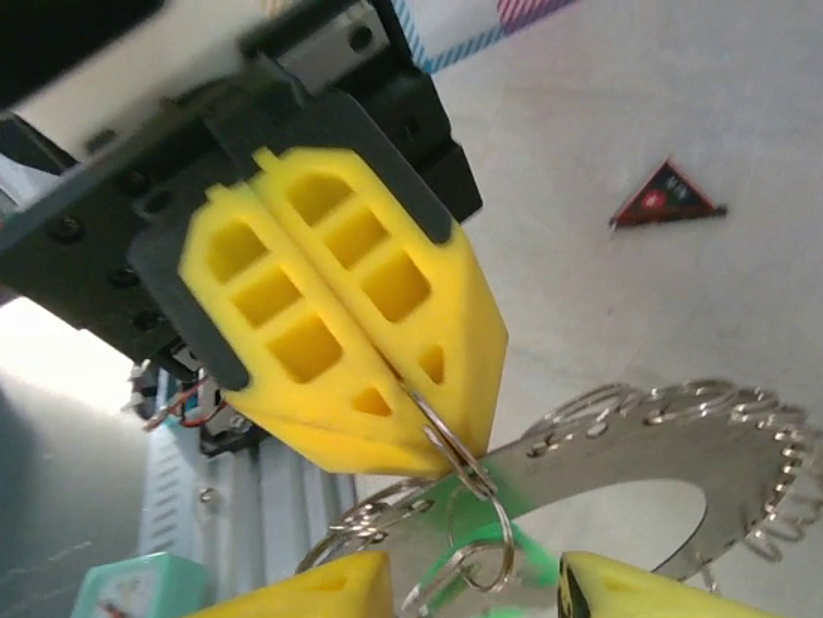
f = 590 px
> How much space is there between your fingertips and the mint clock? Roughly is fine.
12 in
